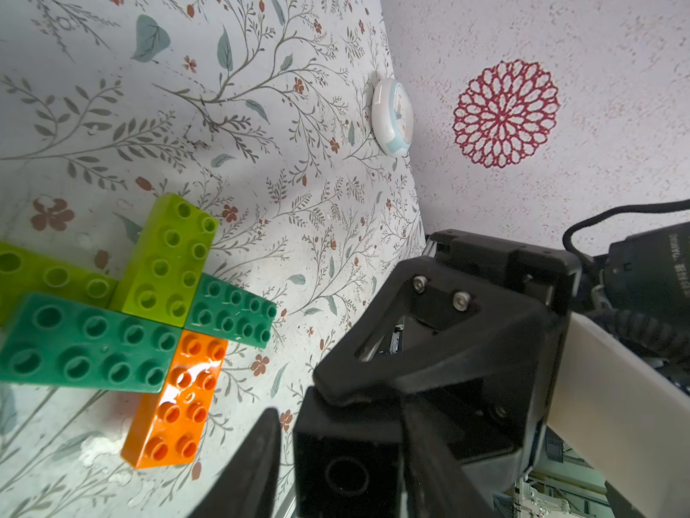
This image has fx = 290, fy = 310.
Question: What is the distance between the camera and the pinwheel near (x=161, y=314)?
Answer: 15.3 cm

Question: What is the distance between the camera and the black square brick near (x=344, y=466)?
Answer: 8.1 cm

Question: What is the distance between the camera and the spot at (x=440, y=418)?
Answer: 11.4 cm

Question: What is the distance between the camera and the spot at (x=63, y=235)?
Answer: 14.9 cm

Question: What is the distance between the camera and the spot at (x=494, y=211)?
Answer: 62.8 cm

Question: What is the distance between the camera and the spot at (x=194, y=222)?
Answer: 17.1 cm

